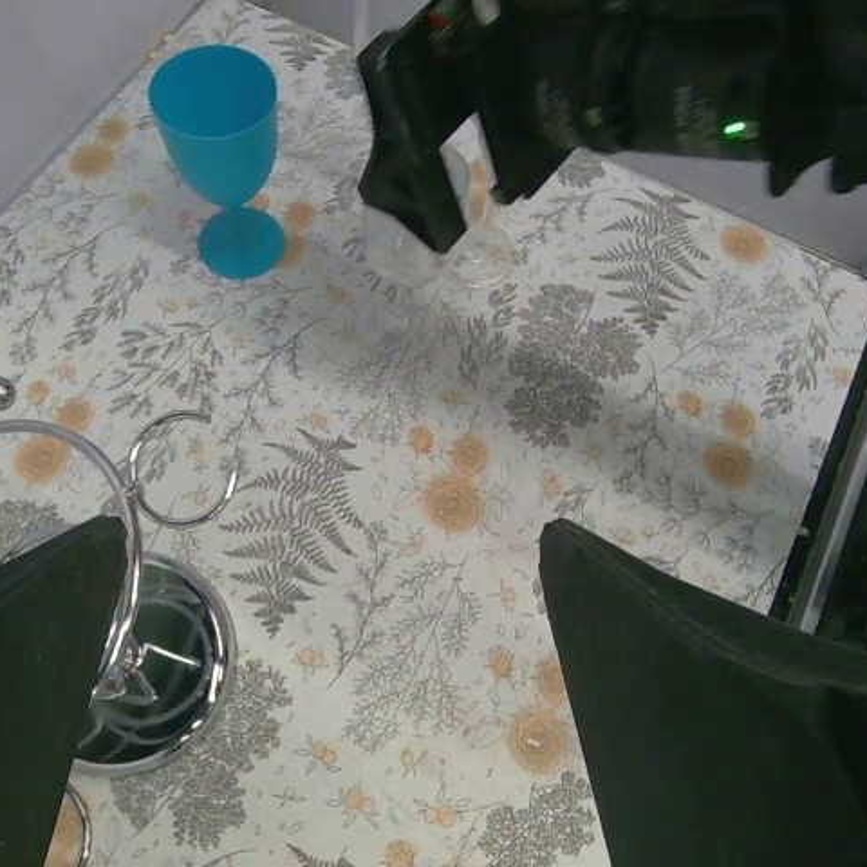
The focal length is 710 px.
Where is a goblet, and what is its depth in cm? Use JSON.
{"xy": [215, 91], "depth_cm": 49.5}
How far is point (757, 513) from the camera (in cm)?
53.1
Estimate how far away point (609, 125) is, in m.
0.270
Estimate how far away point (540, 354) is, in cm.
57.7
